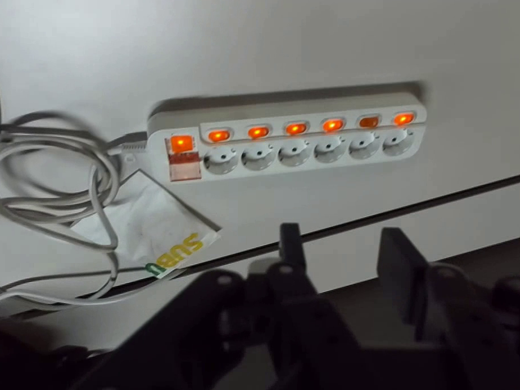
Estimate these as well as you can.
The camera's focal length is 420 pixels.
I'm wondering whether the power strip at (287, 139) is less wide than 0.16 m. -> yes
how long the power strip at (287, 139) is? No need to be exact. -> 32 cm
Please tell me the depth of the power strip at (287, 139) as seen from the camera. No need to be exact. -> 46 cm
